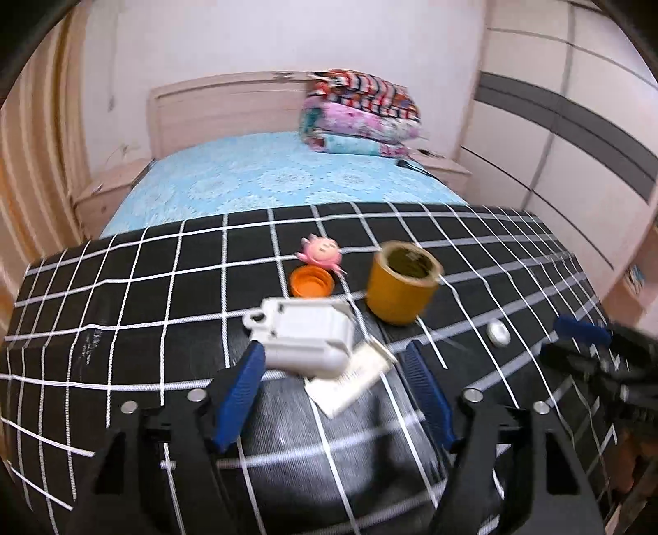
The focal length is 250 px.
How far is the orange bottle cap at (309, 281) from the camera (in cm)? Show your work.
Real size ≈ 3.2 cm
Endpoints: (288, 282), (334, 280)
Apparent size = √((334 - 288)² + (282 - 280)²) = 46 px
Distance = focal length · real size / apparent size = 250 · 3.2 / 46 = 17.4 cm
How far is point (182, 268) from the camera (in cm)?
18.2
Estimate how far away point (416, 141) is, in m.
1.624
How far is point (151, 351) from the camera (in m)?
0.131
